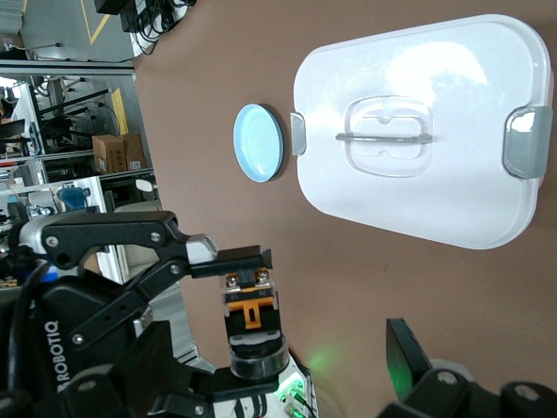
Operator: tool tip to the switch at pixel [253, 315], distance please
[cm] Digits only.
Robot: 3.3
